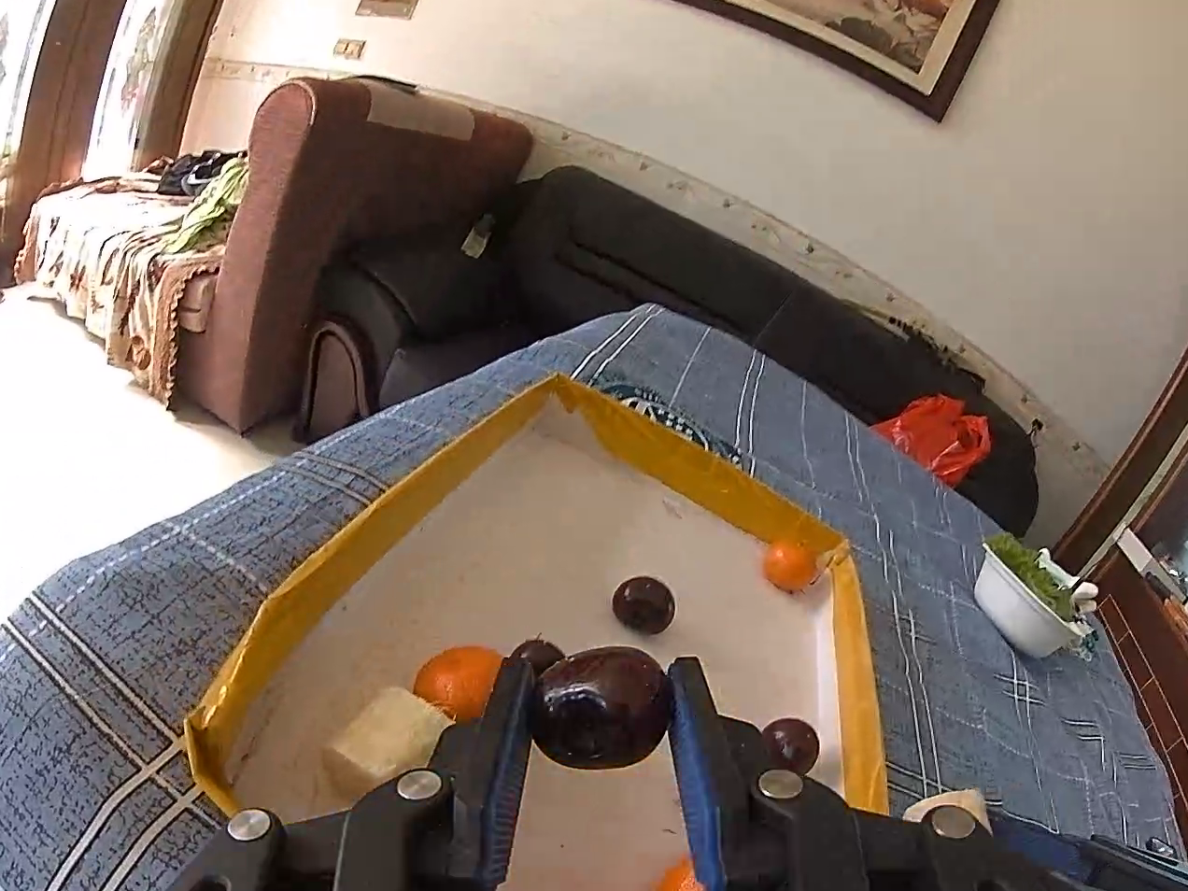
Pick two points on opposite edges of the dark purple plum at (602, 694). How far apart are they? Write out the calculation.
Real size ≈ 2.5 cm
Edges: (602, 647), (602, 770)
Size in pixels = 770 − 647 = 123 px
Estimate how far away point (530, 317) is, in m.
1.545
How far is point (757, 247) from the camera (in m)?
1.624
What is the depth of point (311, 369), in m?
1.296
